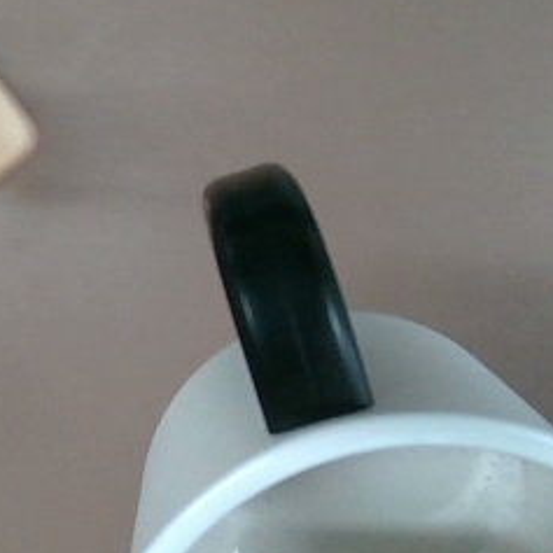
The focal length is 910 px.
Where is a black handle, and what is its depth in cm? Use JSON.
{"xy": [292, 320], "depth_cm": 12.3}
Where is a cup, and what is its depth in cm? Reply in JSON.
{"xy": [386, 535], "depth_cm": 20.3}
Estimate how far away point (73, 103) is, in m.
0.49
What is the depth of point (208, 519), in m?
0.12
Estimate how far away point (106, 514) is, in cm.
51.2
